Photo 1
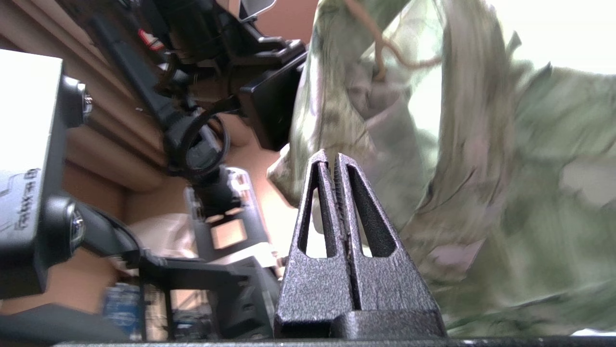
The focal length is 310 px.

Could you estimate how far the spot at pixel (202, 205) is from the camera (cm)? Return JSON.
{"result_cm": 67.2}
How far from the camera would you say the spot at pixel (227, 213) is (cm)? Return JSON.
{"result_cm": 69.2}
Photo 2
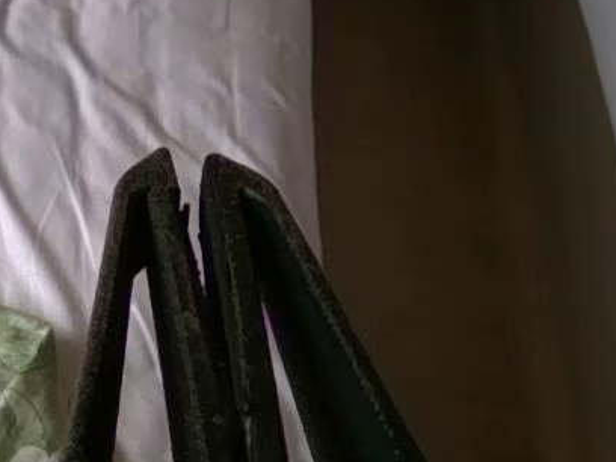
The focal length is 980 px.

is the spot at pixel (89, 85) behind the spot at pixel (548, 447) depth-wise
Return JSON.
{"result": false}
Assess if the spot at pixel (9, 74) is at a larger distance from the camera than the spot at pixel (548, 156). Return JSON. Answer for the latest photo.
{"result": false}
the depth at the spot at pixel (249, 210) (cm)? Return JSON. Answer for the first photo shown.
{"result_cm": 68.2}
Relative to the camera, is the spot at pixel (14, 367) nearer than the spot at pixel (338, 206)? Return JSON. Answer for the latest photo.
{"result": true}
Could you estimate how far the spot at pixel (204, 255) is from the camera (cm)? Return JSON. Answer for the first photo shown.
{"result_cm": 64.5}
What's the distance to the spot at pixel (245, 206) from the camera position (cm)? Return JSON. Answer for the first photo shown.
{"result_cm": 69.5}
